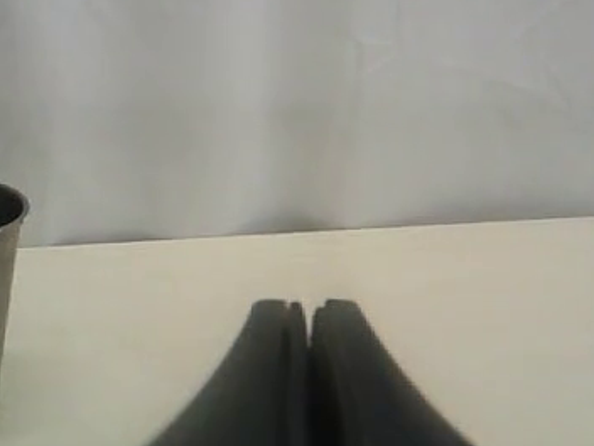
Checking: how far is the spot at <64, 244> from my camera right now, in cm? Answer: 72.6 cm
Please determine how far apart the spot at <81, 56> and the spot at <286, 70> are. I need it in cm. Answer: 17.8 cm
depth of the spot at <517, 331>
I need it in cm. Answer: 65.7 cm
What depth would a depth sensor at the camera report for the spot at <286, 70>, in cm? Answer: 73.6 cm
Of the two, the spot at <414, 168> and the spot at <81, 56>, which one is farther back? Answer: the spot at <414, 168>
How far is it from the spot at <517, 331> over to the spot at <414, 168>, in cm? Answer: 23.6 cm
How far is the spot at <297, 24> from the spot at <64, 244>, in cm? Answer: 27.7 cm
